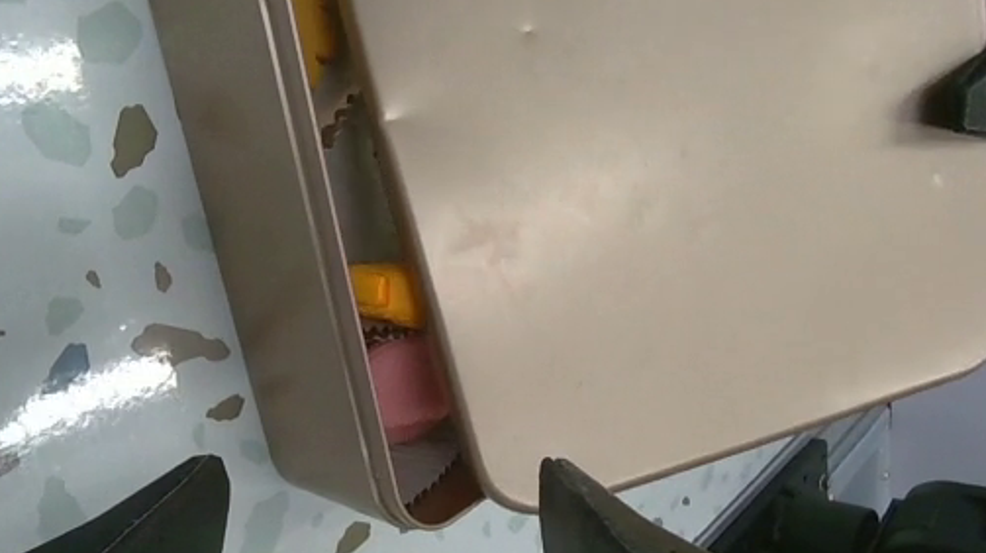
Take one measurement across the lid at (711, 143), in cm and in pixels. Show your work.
Actual span ≈ 15.7 cm
Endpoints: (400, 209), (916, 100)
Span in the image = √((916 - 400)² + (209 - 100)²) = 527 px
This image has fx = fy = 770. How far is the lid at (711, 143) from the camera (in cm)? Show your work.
Depth = focal length · actual span / span in the image = 770 · 15.7 / 527 = 22.9 cm
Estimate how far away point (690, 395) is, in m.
0.232
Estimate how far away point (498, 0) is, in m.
0.206
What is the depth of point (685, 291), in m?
0.226
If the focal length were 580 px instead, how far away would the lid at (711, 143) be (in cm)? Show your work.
Depth = focal length · actual span / span in the image = 580 · 15.7 / 527 = 17.3 cm
